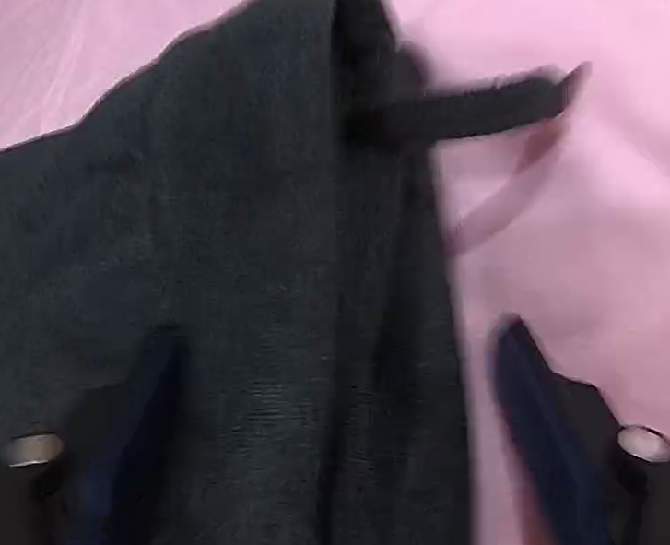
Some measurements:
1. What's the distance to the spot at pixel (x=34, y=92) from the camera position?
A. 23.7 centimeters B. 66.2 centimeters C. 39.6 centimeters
A
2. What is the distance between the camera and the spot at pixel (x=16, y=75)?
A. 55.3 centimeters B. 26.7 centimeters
B
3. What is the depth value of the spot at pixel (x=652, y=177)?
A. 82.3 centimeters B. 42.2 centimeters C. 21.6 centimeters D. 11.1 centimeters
D
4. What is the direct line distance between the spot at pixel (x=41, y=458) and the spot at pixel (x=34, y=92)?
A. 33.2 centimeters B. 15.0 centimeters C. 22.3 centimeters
C
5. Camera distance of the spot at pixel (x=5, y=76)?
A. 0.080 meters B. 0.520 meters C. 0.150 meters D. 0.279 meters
D
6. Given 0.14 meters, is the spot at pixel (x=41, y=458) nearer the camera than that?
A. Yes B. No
A
